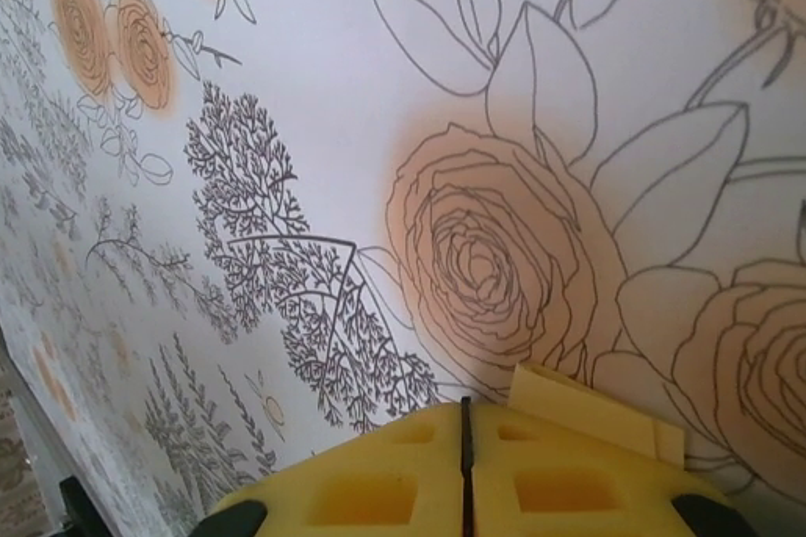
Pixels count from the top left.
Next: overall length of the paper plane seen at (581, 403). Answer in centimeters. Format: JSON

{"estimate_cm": 2.4}

